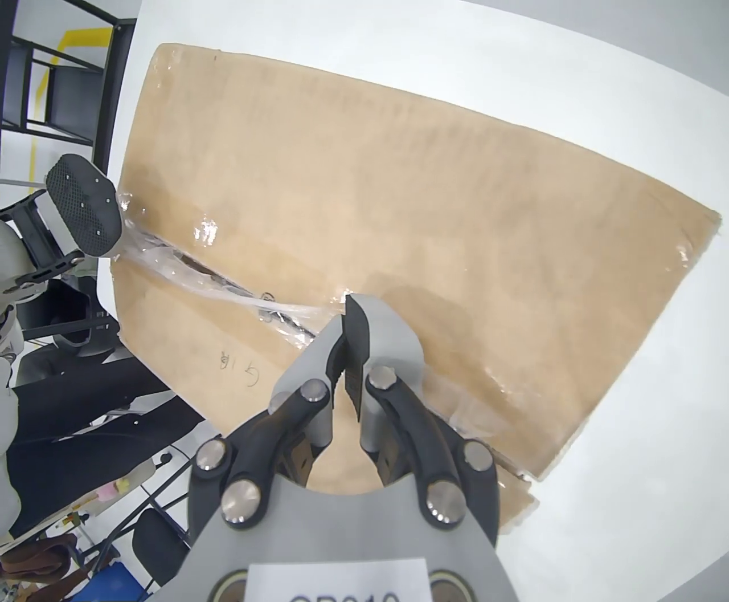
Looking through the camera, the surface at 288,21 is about 30 centimetres away.
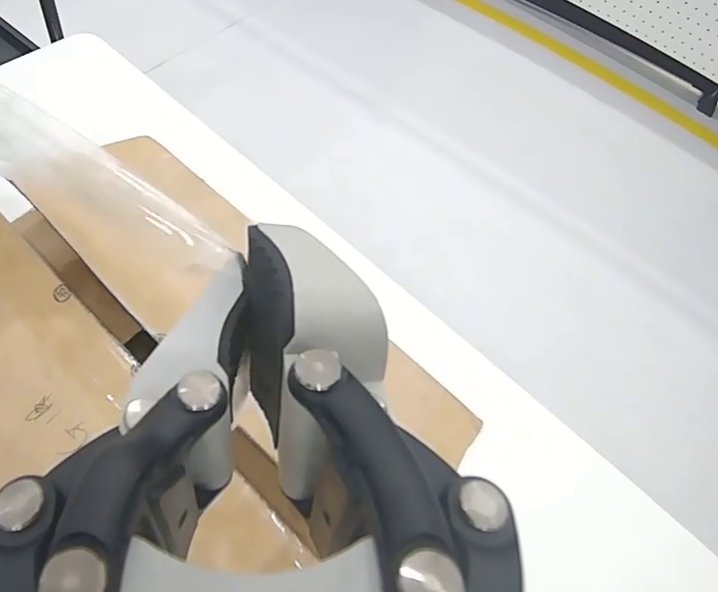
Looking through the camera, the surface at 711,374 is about 134 centimetres away.
